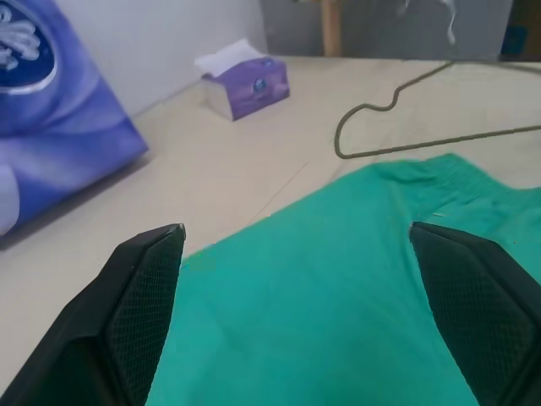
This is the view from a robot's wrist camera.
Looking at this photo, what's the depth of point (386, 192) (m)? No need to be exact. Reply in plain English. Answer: The camera is separated from point (386, 192) by 0.32 metres.
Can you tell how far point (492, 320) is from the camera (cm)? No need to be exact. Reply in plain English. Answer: The camera sees point (492, 320) at a depth of 7 centimetres.
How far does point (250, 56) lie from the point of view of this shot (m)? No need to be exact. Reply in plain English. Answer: The estimated depth of point (250, 56) from the camera is 0.57 metres.
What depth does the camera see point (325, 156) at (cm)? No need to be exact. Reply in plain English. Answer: From the lens, point (325, 156) is about 41 centimetres away.
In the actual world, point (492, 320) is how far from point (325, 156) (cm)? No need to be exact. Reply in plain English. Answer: Point (492, 320) and point (325, 156) are 35 centimetres apart.
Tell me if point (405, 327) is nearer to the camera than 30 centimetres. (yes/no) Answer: Yes.
